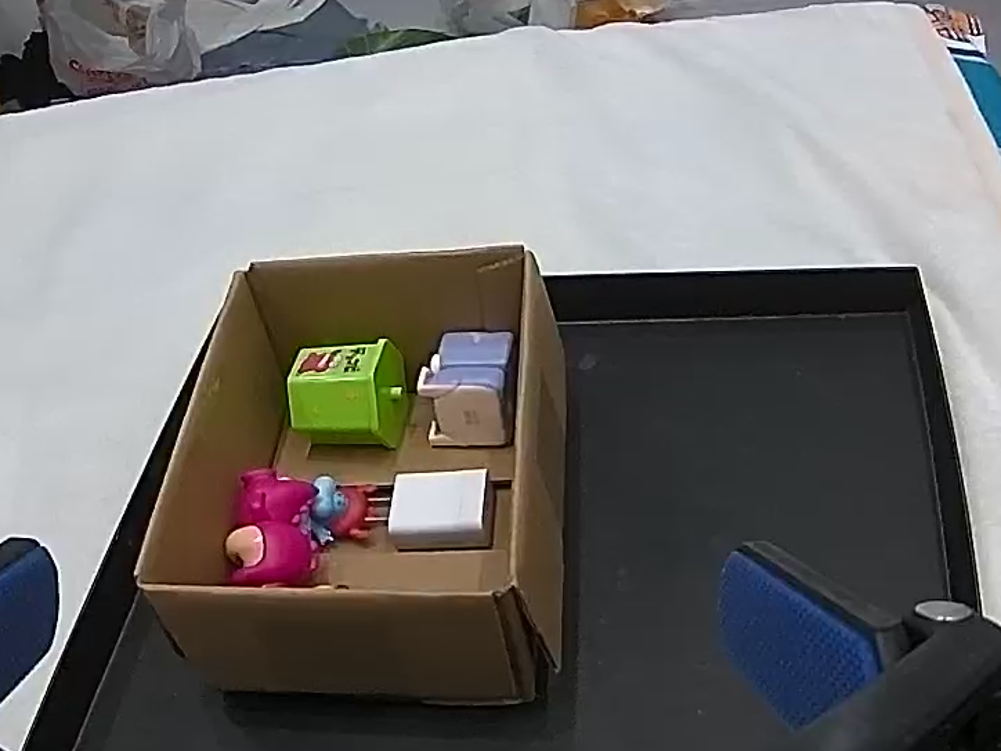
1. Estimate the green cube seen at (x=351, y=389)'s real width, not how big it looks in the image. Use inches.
2.3
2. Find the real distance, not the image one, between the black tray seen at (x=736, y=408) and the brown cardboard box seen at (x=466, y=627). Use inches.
8.6
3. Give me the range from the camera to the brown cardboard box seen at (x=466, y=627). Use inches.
14.3
